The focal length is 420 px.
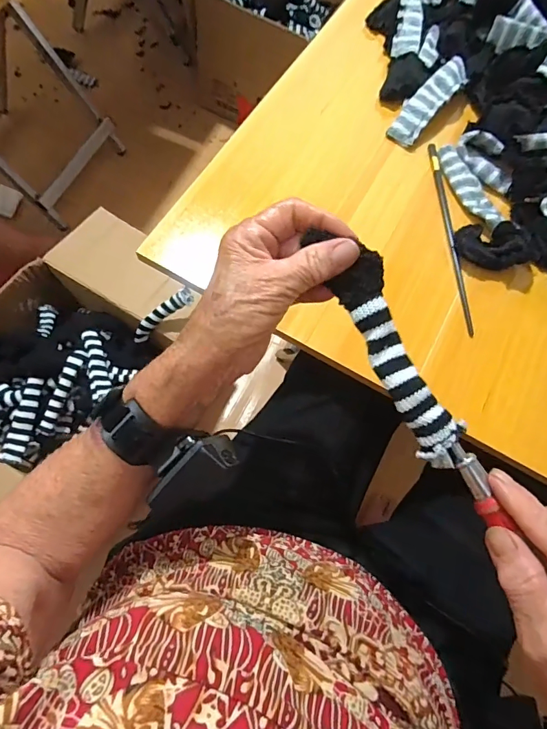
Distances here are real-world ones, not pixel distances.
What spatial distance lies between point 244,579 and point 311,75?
55.8cm

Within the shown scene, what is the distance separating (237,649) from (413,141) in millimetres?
516

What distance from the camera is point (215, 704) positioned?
207mm

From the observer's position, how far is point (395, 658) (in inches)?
11.40

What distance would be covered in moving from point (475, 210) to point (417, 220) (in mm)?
61

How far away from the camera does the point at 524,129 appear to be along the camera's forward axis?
44.0 cm

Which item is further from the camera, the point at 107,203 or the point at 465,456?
the point at 107,203

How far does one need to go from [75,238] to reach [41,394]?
28.2 cm

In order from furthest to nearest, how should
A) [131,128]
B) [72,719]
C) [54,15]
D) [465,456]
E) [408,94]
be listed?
1. [54,15]
2. [131,128]
3. [408,94]
4. [465,456]
5. [72,719]

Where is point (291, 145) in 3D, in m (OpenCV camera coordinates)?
(0.021, -0.248, 0.480)

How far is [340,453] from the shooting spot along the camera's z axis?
42.8cm

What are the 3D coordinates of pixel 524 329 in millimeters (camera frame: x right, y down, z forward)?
(247, -34, 418)

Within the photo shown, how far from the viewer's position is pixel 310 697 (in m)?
0.233

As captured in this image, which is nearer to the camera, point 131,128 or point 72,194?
point 72,194

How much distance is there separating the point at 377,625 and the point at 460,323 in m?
0.275

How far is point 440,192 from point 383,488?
0.333m

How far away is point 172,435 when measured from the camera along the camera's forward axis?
0.286 m

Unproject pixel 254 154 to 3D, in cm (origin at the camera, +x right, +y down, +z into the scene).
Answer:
(-2.1, -23.2, 47.0)

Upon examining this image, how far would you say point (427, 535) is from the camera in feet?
1.385

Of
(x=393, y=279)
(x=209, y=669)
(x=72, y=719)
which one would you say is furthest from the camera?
(x=393, y=279)

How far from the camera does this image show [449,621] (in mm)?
370

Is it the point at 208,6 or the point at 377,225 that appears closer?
the point at 377,225

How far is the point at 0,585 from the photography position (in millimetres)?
248
